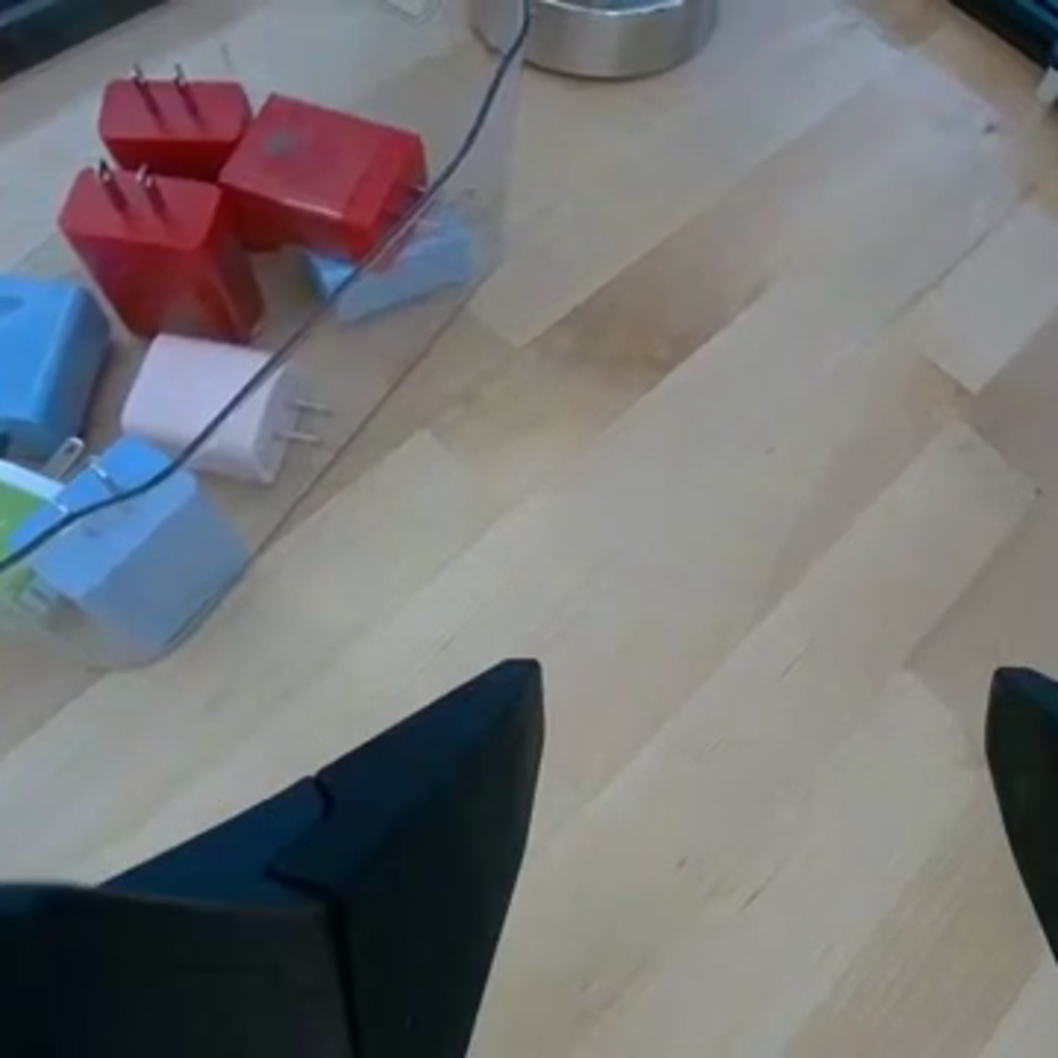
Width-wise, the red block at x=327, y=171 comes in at 5.9 cm.
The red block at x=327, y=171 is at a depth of 32.3 cm.
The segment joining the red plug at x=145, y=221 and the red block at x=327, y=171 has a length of 6.0 cm.
